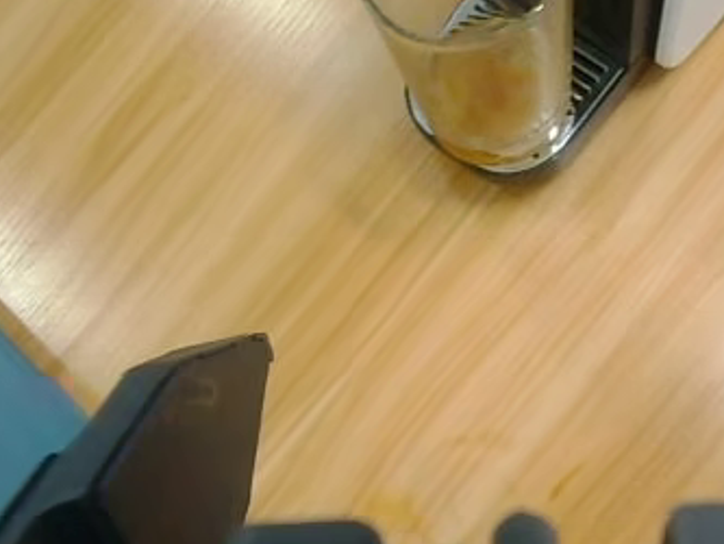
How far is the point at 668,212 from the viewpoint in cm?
28.4

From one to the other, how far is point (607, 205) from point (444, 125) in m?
0.085

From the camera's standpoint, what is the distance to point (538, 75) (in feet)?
0.790

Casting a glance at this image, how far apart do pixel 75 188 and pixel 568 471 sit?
0.962ft

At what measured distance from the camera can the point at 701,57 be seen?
30.3cm

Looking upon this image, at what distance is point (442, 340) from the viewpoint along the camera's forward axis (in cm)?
29.8

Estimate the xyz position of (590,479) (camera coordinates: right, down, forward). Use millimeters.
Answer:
(96, 88, 256)

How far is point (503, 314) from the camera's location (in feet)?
0.961

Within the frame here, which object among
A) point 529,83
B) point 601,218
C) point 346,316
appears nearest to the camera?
point 529,83

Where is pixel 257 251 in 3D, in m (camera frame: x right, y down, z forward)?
(-0.050, -0.009, 0.343)

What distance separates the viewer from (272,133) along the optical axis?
1.188 feet

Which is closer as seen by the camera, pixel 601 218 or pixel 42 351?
pixel 601 218

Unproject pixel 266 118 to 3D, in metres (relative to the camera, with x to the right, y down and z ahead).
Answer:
(-0.046, -0.076, 0.366)

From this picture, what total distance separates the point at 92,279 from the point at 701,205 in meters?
0.301

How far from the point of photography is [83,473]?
80mm

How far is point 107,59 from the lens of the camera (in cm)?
41.0

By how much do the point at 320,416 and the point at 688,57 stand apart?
0.244 meters

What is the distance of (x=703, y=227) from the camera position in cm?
27.6

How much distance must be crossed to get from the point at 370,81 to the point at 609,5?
0.129 meters

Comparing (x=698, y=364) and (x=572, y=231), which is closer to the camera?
(x=698, y=364)

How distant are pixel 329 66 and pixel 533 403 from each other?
20.4 centimetres

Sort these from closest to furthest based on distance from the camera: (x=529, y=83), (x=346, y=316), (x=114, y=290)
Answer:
(x=529, y=83), (x=346, y=316), (x=114, y=290)

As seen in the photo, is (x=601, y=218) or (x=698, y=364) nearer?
(x=698, y=364)
